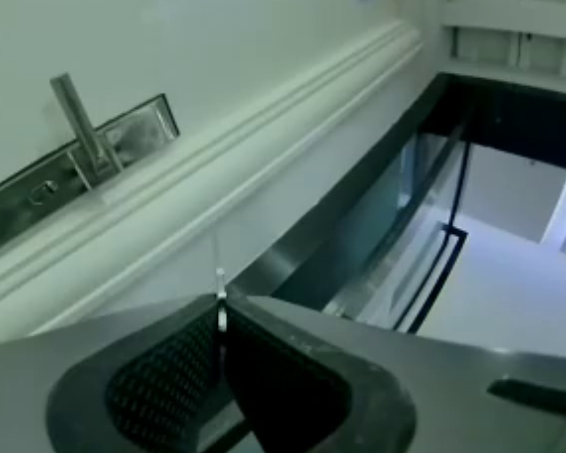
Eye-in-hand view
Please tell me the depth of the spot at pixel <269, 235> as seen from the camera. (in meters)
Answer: 0.632 meters.
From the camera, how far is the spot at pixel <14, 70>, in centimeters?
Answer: 20.9 centimeters.
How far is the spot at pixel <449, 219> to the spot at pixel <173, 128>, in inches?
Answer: 57.3 inches.
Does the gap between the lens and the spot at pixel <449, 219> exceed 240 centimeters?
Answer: No.
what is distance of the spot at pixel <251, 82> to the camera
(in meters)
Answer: 0.467 meters.
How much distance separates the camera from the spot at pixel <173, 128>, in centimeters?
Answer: 39.2 centimeters.
